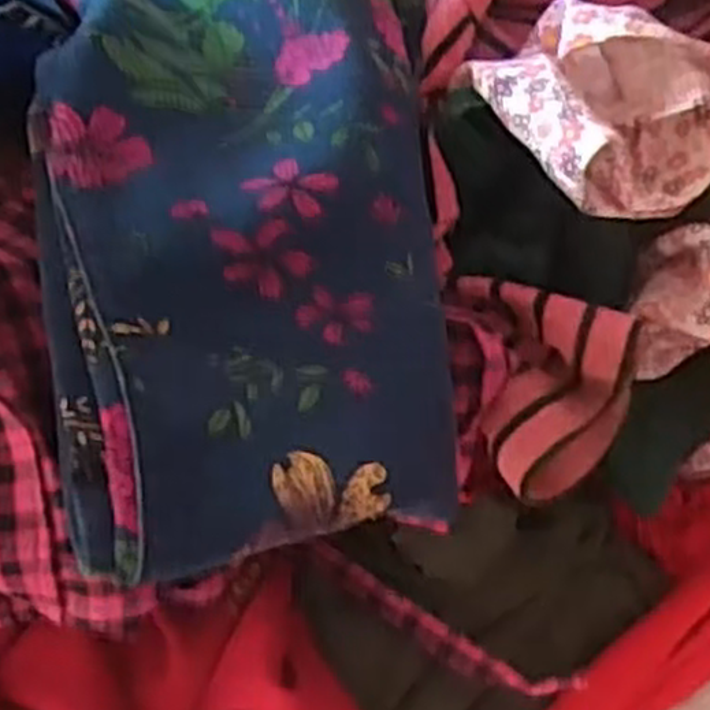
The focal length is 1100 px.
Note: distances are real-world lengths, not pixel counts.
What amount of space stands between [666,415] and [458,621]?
112mm

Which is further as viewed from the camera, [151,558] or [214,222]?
[214,222]

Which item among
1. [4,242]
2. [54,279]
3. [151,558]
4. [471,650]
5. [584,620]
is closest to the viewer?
[151,558]

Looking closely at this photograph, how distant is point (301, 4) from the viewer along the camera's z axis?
383 mm

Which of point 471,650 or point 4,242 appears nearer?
point 4,242

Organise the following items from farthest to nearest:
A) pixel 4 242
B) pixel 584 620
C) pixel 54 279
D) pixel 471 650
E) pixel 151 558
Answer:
1. pixel 584 620
2. pixel 471 650
3. pixel 4 242
4. pixel 54 279
5. pixel 151 558

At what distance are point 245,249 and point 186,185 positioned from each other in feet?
0.095

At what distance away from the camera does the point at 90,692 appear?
1.163ft

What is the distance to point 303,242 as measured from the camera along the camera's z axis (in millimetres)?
323

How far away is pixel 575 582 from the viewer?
42.6 centimetres

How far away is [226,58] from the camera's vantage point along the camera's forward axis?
1.267ft

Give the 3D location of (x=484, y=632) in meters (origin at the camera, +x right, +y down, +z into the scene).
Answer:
(0.047, 0.101, 0.406)

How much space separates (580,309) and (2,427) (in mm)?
185

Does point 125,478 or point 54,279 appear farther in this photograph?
point 54,279

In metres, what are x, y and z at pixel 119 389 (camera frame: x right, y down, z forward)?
(-0.061, 0.009, 0.285)

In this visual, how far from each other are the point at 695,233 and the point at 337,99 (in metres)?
0.134

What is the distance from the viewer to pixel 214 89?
371 millimetres

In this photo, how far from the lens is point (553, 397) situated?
1.219 ft

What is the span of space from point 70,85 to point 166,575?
0.516 ft

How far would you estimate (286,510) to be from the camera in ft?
0.935

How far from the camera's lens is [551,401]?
1.216 feet

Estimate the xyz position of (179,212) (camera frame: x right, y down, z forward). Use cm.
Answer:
(-5.1, -4.1, 31.5)

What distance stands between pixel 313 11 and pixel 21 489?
0.190 m
